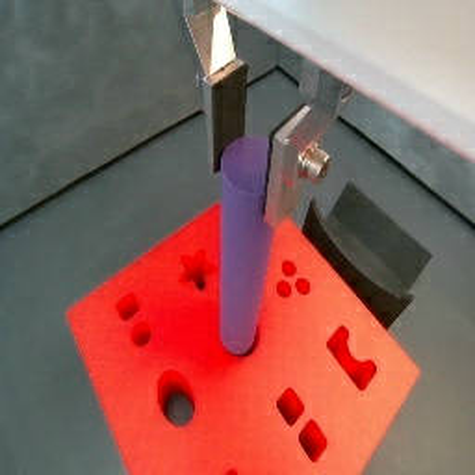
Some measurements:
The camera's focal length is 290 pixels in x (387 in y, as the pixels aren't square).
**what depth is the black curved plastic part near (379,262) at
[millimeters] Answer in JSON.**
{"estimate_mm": 365}

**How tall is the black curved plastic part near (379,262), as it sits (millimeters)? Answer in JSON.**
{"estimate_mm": 64}

